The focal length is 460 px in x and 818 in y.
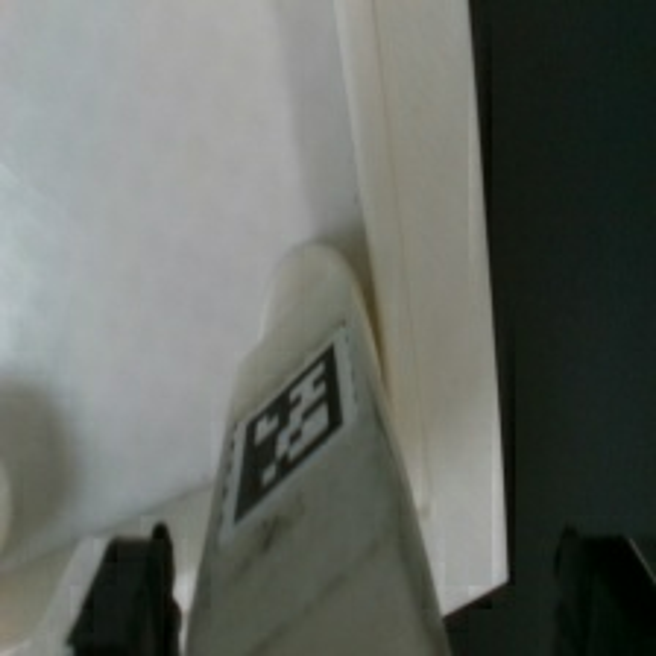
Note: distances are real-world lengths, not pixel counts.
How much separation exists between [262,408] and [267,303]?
0.04 metres

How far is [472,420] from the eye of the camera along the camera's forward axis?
12.0cm

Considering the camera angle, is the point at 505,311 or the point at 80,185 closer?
the point at 80,185

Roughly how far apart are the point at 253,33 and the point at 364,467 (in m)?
0.08

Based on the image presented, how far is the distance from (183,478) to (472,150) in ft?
0.33

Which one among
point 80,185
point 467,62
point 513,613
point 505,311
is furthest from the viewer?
point 513,613

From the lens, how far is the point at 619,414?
0.16 m

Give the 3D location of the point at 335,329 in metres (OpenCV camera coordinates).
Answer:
(0.001, 0.001, 0.098)

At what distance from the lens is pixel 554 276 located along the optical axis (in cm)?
14.6

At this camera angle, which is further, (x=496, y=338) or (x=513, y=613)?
(x=513, y=613)

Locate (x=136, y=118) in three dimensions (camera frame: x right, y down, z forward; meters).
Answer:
(-0.052, -0.031, 0.124)

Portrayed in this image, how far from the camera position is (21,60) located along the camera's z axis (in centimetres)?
11.9

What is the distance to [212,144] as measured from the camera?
0.13 m

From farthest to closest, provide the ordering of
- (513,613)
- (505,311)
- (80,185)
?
(513,613) > (505,311) > (80,185)

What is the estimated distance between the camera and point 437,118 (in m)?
0.10

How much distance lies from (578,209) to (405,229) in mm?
67

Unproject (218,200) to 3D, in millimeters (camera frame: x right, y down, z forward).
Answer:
(-32, -19, 129)

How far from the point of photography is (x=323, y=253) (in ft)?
0.42

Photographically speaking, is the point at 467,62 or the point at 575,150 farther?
the point at 575,150

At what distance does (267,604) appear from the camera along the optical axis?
0.201 feet

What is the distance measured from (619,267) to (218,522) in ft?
0.43

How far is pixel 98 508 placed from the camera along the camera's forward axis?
0.469 ft
